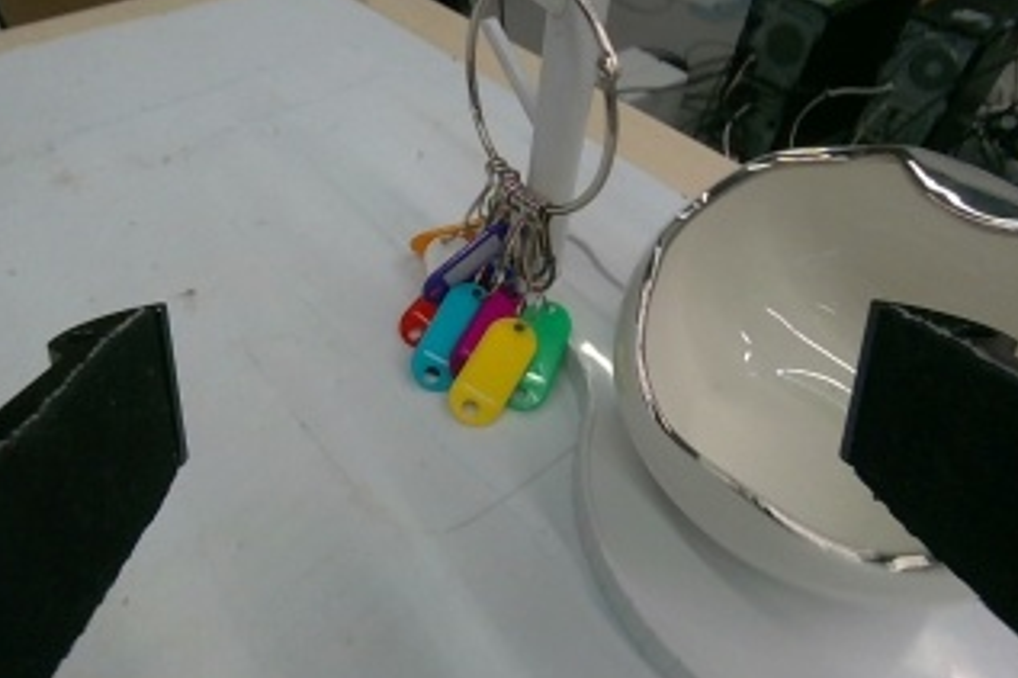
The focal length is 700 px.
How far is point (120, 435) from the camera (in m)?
0.076
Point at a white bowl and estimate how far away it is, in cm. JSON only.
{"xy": [836, 229], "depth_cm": 22.7}
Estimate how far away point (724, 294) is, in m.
0.241
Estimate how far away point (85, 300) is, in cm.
31.5
